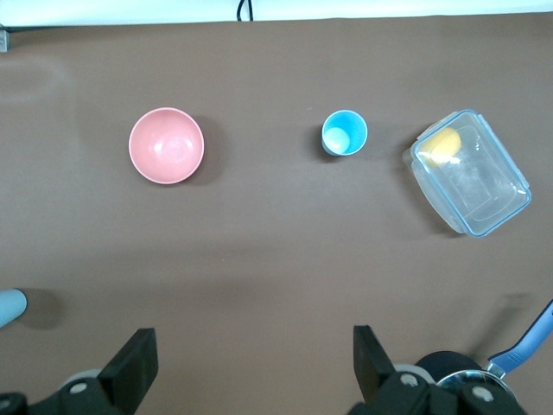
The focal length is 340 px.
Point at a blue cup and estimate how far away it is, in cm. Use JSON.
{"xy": [344, 127], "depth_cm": 63.1}
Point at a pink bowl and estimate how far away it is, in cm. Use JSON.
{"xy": [166, 142], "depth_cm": 62.9}
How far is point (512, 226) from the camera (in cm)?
64.8
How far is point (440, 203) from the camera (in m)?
0.582
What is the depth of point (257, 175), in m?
0.647
